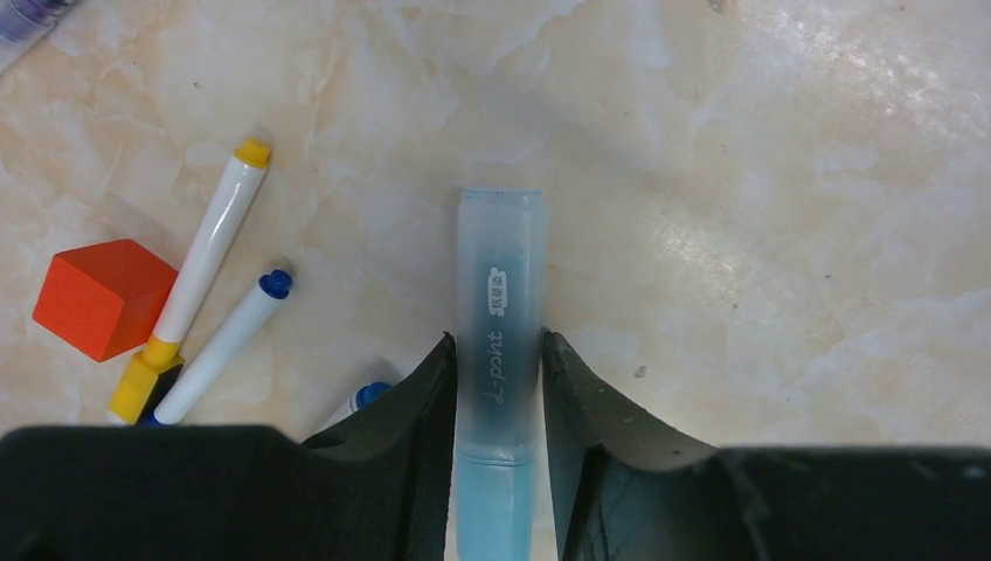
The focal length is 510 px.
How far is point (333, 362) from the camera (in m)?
0.17
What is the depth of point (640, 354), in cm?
14.9
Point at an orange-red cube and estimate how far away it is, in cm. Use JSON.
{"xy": [108, 281], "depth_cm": 14.5}
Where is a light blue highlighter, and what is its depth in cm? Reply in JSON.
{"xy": [500, 213], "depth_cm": 13.5}
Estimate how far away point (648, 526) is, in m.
0.06
